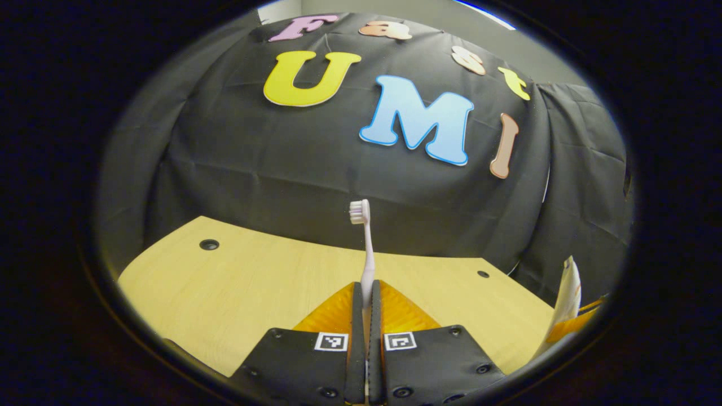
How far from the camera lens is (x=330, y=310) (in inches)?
3.53

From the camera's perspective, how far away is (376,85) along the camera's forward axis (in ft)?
1.588

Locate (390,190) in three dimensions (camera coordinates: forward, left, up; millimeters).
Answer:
(580, -92, 58)

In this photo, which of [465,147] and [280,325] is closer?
[280,325]

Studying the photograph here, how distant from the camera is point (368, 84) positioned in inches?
18.81

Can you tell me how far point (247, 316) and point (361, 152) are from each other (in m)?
0.549

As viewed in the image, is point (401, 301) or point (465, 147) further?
point (465, 147)

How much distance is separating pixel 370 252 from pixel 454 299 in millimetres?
378

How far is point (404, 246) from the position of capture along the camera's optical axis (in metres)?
0.636

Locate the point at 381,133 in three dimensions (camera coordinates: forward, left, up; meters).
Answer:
(0.529, -0.063, 0.260)

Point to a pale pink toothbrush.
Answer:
(369, 263)

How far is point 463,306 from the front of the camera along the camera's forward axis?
326 mm

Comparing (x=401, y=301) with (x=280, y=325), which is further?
(x=280, y=325)

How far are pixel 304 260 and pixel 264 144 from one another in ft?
1.350

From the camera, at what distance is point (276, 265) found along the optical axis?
361 mm

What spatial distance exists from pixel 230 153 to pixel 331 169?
0.361 m

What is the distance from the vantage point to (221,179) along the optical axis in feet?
1.562

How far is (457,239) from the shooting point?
66.2 centimetres
